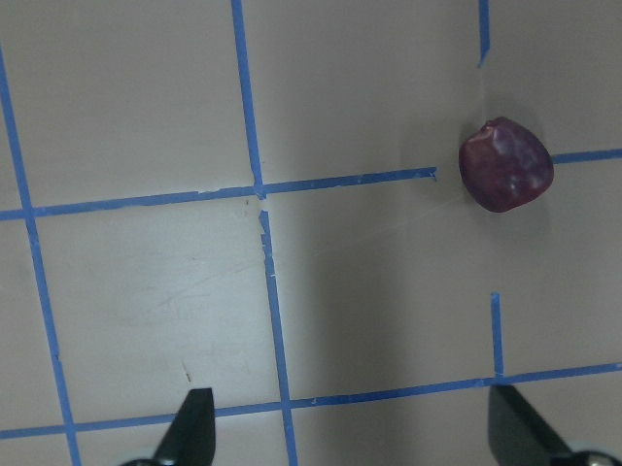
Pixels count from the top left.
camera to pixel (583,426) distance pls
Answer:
roughly 20.3 in
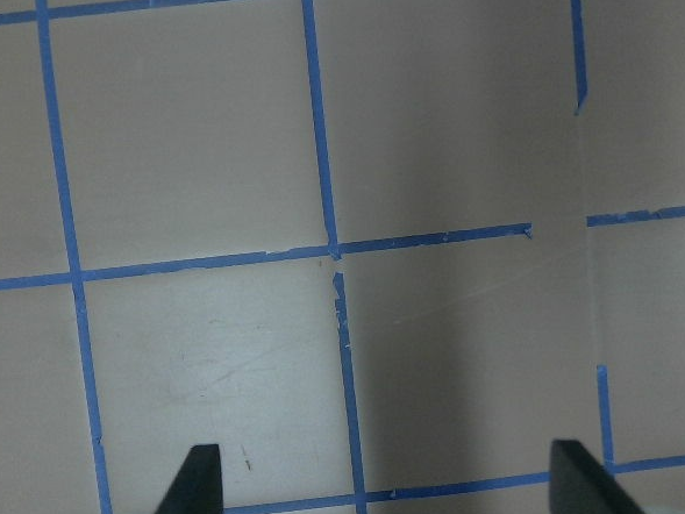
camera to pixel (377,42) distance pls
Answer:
roughly 19.3 in
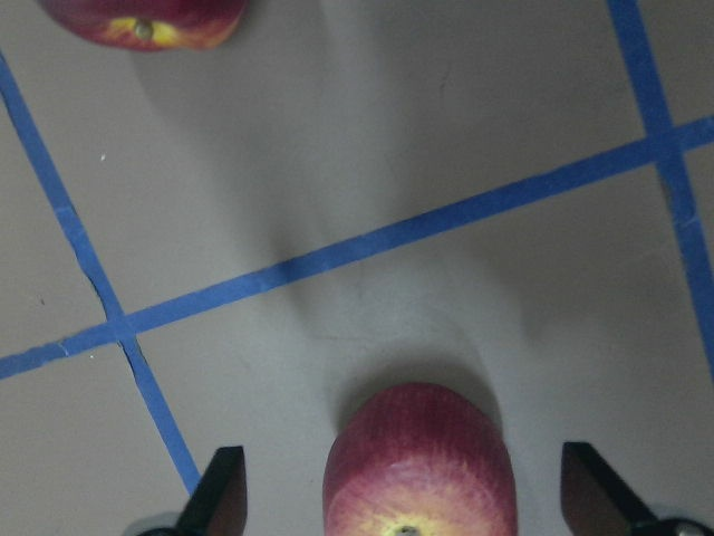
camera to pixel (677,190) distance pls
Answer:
roughly 7.2 in
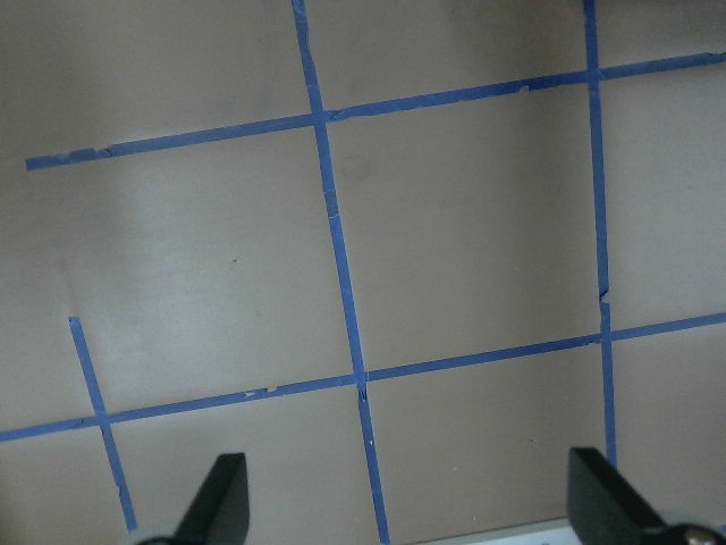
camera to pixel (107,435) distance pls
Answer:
roughly 19.7 in
